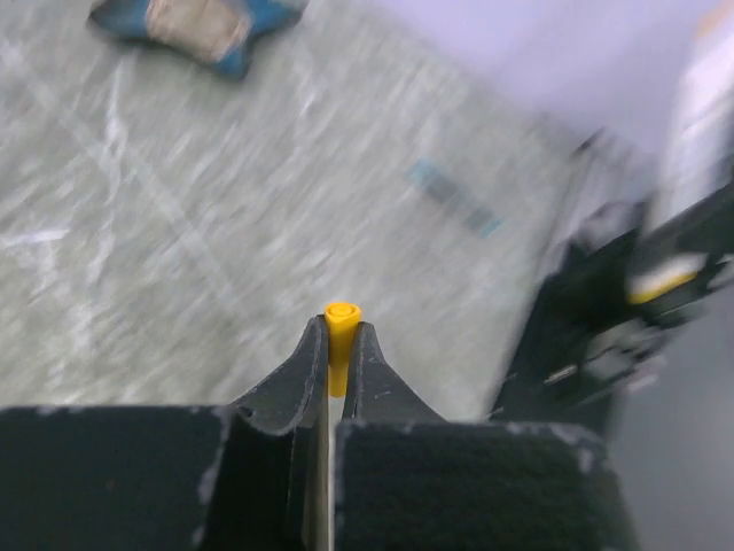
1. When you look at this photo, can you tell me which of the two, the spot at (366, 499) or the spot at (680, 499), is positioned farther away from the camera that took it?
The spot at (680, 499)
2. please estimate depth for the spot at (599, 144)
25.1in
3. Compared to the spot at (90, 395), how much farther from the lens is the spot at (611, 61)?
9.2in
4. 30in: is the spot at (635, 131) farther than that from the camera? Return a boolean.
False
